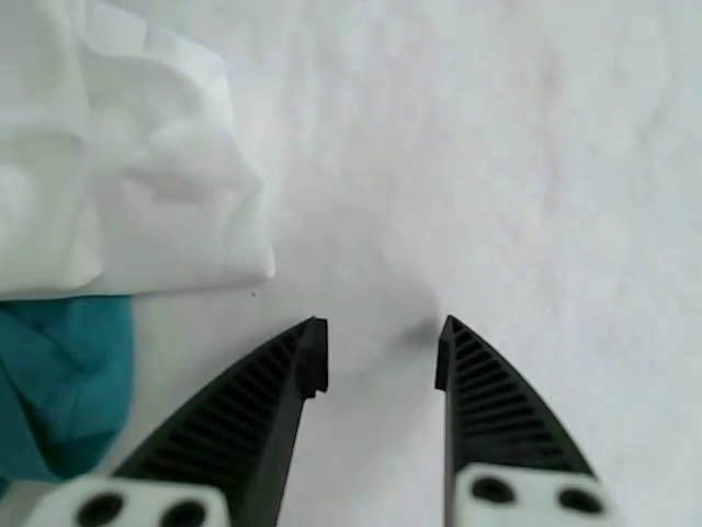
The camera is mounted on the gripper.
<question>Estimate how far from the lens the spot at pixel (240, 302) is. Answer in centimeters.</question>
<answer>I'd estimate 13.0 cm.</answer>
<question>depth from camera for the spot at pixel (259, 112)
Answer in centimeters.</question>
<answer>The camera is 12.5 cm from the spot at pixel (259, 112).</answer>
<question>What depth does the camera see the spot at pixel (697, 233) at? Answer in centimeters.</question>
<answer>It's 11.9 cm away.</answer>
